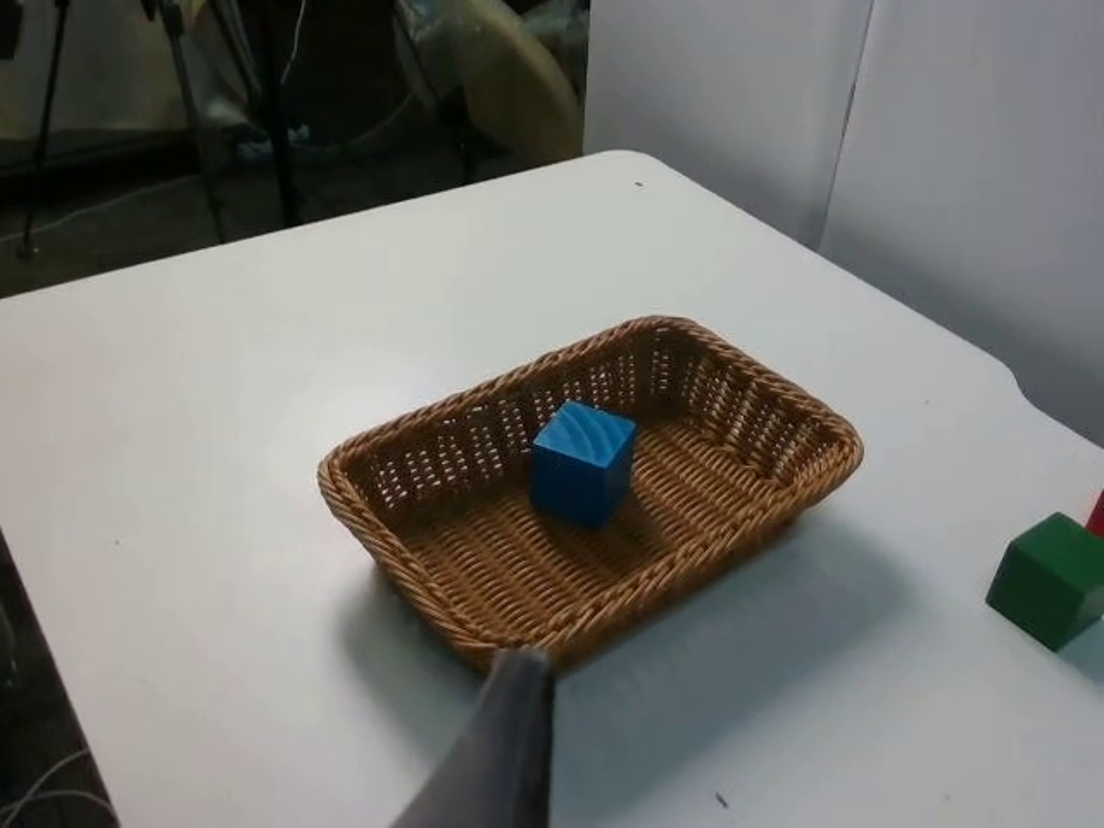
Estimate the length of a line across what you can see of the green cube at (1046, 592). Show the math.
Actual size ≈ 6.7 cm
Edge pixels: (1022, 627), (1089, 533)
Apparent size = √((1089 − 1022)² + (627 − 533)²) = 115 px
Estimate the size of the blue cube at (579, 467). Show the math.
Actual size ≈ 7.1 cm
Edge pixels: (564, 518), (598, 411)
Apparent size = √((598 − 564)² + (518 − 411)²) = 112 px
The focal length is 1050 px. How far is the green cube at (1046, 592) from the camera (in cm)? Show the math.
Distance = focal length × actual size / apparent size = 1050 × 6.7 / 115 = 61.2 cm
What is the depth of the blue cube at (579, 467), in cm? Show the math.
Distance = focal length × actual size / apparent size = 1050 × 7.1 / 112 = 66.6 cm
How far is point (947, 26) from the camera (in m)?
0.855
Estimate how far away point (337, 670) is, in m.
0.574
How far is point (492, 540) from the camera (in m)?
0.647
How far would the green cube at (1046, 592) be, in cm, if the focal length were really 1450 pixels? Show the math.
Distance = focal length × actual size / apparent size = 1450 × 6.7 / 115 = 84.5 cm
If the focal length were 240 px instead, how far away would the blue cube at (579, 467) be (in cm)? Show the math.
Distance = focal length × actual size / apparent size = 240 × 7.1 / 112 = 15.2 cm
